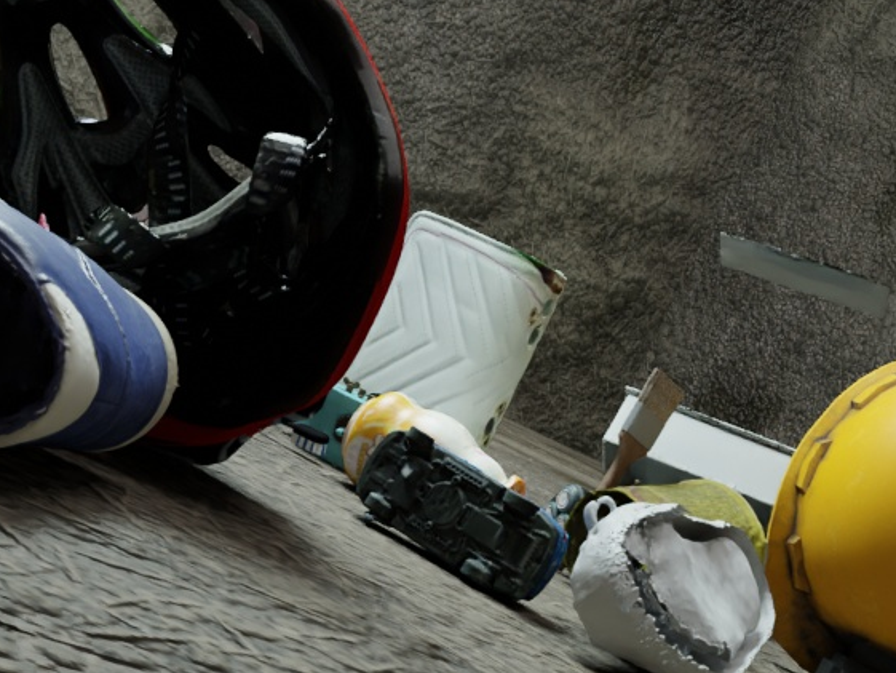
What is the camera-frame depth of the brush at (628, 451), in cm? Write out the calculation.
Edges: (673, 380), (566, 529)
Actual size across the line of sight: about 11.9 cm
Apparent size = sqrt((673 - 566)^2 + (529 - 380)^2) = 183 px
Focal length: about 1470 px
Distance = focal length * actual size / apparent size = 1470 * 11.9 / 183 = 95.6 cm
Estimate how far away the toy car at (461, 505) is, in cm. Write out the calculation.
Edges: (366, 459), (553, 576)
Actual size across the line of sight: about 11.2 cm
Apparent size = sqrt((553 - 366)^2 + (576 - 459)^2) = 221 px
Distance = focal length * actual size / apparent size = 1470 * 11.2 / 221 = 74.5 cm
